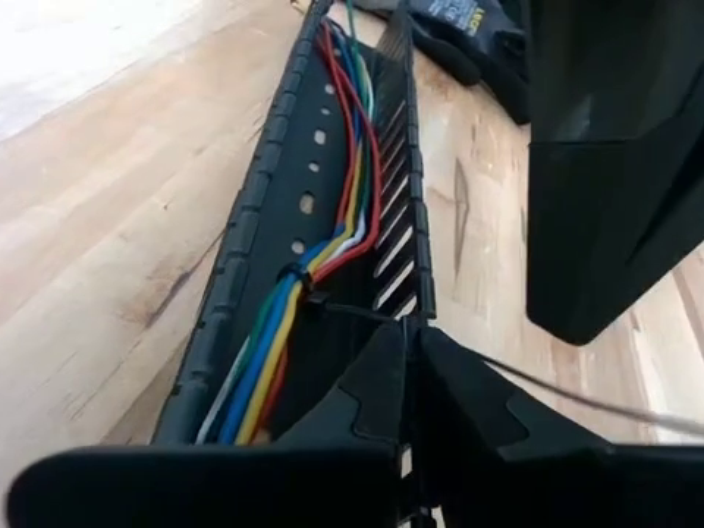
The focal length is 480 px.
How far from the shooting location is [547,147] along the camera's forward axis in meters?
0.09

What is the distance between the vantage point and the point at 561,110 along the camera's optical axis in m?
0.08

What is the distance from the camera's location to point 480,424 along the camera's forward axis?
63 mm

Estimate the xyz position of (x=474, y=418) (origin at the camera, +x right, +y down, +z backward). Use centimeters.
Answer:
(1.7, 2.2, -6.5)

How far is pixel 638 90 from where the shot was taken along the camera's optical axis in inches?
2.91

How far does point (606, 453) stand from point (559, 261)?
0.192 ft

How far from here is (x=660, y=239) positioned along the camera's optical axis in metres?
0.08

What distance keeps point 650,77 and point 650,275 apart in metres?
0.03

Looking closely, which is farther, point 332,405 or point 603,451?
point 332,405

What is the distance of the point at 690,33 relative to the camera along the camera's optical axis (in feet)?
0.22

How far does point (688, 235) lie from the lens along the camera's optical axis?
7.6cm

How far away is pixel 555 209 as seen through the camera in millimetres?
88

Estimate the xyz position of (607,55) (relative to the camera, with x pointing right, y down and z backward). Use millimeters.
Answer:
(42, -34, -76)

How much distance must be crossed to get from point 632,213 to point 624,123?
1.5 centimetres

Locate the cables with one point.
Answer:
(352, 175)

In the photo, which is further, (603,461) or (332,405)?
(332,405)

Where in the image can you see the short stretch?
(360, 311)

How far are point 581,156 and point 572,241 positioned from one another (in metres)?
0.02
